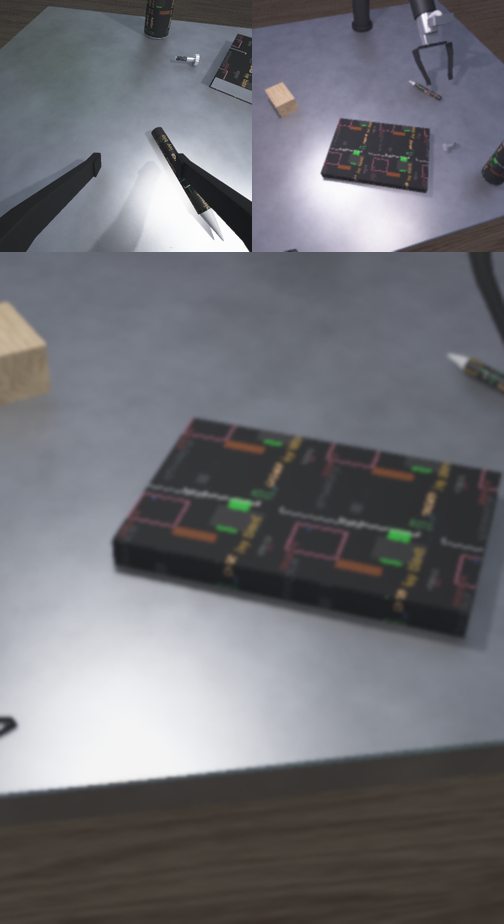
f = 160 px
how far away is pixel 249,176 from the camera in this shot
No need to be exact. Reply in plain English.
Close to 17 centimeters.
Checking: how far is pixel 122,46 from my camera right now? No need to be exact. Reply in plain English.
It's about 32 centimeters away.
For the log: distance between pixel 122,46 and pixel 35,96? No need to be exact. Reply in plain English.
~19 centimeters
Estimate depth: pixel 35,96. No need to be exact. Reply in plain English.
24 centimeters.
Which sits closer to the camera, the marker at 190,192 or the bolt at 189,59, in this frame? Reply in plain English.
The marker is in front.
Pixel 188,35 vs pixel 190,85: is the first one farther from the camera? (yes/no)
Yes.
Let me check the distance from the bolt at 189,59 to the marker at 190,192. No need to be exact. Reply in plain English.
They're about 23 centimeters apart.
